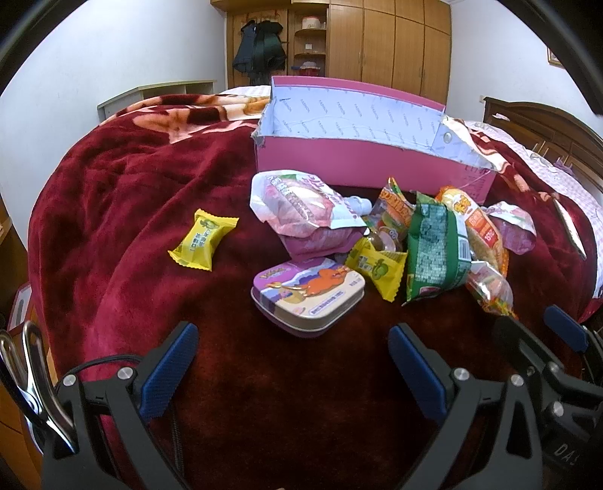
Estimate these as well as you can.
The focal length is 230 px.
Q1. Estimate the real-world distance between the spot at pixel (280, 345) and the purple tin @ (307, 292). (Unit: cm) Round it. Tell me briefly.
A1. The distance of the spot at pixel (280, 345) from the purple tin @ (307, 292) is about 3cm.

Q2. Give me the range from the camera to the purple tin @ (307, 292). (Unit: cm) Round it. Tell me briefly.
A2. From where the picture was taken, the purple tin @ (307, 292) is about 11cm away.

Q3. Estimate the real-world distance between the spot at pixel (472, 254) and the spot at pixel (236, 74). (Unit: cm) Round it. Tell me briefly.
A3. Going straight from the spot at pixel (472, 254) to the spot at pixel (236, 74) covers 366cm.

